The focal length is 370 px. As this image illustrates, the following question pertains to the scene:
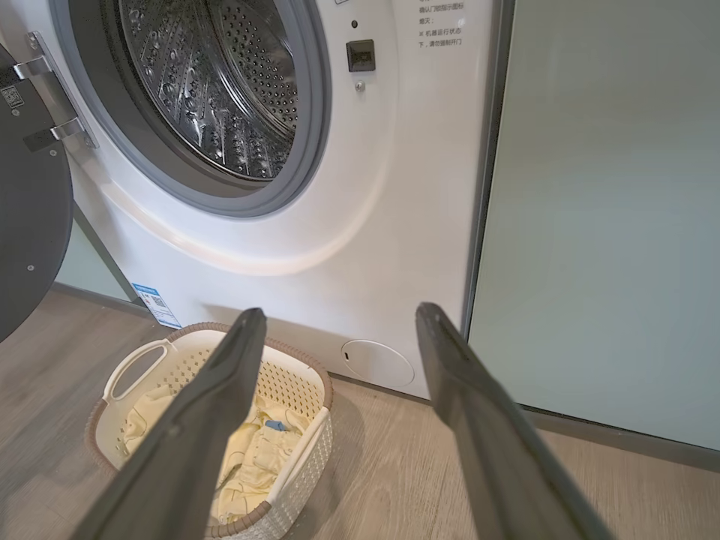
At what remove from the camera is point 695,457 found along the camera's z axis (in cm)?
45.4

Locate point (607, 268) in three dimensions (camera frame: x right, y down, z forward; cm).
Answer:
(20.5, -0.1, 31.3)

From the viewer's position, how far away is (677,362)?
350 millimetres

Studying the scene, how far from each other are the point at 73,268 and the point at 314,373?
1.977 feet

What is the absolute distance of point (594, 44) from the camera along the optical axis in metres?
0.220

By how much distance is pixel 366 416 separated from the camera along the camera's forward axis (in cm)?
56.8

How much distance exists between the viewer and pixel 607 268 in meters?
0.313

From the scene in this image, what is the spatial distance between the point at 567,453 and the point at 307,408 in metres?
0.360

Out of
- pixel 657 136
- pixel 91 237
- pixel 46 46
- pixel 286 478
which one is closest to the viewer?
pixel 657 136

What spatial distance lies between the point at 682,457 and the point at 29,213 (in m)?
0.873

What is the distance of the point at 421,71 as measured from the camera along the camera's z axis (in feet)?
0.854

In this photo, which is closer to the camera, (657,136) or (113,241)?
(657,136)

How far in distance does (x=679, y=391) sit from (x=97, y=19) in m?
0.733

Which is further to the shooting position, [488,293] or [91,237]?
[91,237]

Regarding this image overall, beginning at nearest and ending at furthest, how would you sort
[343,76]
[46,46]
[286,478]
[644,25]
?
[644,25], [343,76], [286,478], [46,46]

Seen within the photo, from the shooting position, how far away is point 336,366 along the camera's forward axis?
0.584 m

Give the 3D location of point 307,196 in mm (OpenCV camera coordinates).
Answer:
(-57, -79, 398)

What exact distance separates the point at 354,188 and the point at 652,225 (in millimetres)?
243

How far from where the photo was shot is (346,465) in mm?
516

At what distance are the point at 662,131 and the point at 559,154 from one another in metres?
0.060

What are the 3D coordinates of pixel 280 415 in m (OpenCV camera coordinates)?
(-0.113, 0.208, 0.522)

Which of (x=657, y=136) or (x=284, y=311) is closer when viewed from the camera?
(x=657, y=136)

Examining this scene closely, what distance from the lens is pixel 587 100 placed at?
24.0 centimetres
